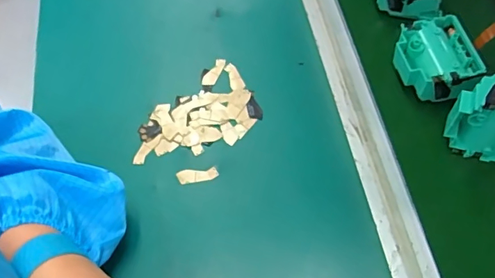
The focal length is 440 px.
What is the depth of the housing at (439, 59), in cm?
42.6
